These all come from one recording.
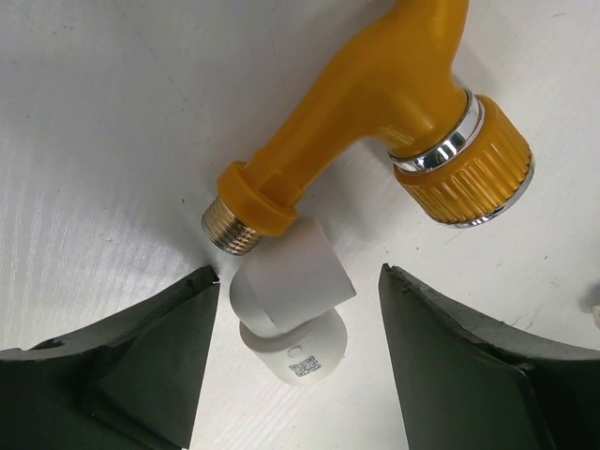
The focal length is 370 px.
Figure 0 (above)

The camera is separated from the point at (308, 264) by 0.116 m.
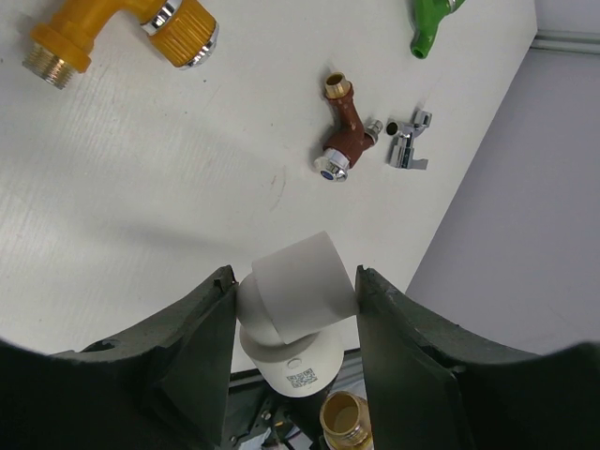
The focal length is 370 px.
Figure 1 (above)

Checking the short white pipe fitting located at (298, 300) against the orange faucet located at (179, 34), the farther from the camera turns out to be the orange faucet.
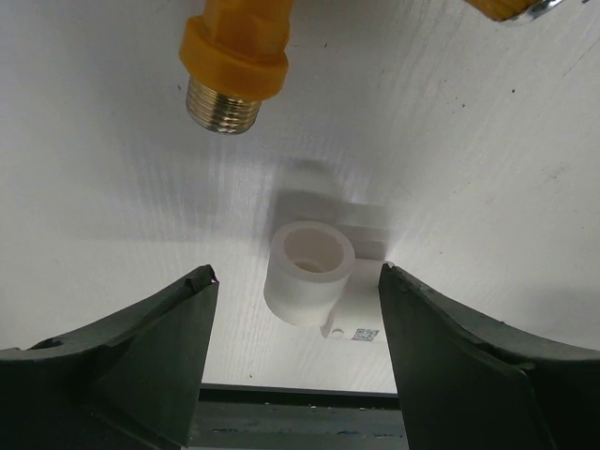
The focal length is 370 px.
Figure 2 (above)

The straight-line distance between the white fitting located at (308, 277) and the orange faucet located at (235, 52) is 0.076 m.
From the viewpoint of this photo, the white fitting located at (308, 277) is 0.130 m away.
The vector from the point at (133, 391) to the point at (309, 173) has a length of 0.092 m.
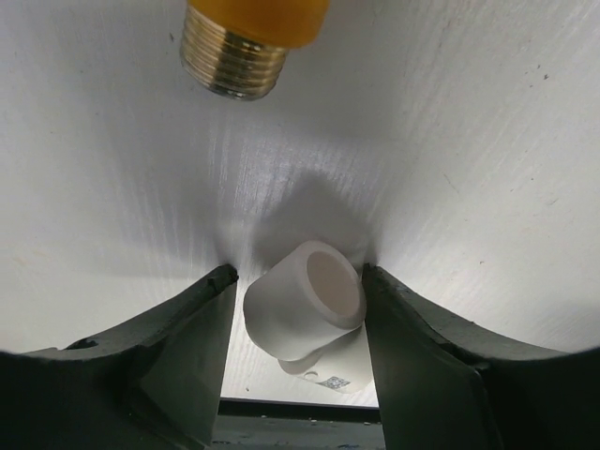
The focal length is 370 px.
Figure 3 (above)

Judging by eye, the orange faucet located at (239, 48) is 0.064 m from the camera.
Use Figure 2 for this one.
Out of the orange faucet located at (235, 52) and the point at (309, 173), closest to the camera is the orange faucet located at (235, 52).
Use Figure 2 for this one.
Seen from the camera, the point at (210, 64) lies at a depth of 0.086 m.
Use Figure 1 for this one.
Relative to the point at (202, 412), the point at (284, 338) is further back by 0.041 m.
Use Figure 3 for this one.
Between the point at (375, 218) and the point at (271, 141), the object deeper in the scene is the point at (375, 218).
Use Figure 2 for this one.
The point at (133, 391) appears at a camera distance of 0.075 m.
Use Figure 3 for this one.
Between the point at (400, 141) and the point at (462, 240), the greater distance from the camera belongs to the point at (462, 240).
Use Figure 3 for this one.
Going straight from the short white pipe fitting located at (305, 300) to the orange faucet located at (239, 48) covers 0.072 m.
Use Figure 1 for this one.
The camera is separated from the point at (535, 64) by 0.738 m.
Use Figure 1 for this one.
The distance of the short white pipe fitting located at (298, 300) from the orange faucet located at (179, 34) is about 0.174 m.
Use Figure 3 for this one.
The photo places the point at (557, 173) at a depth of 0.112 m.
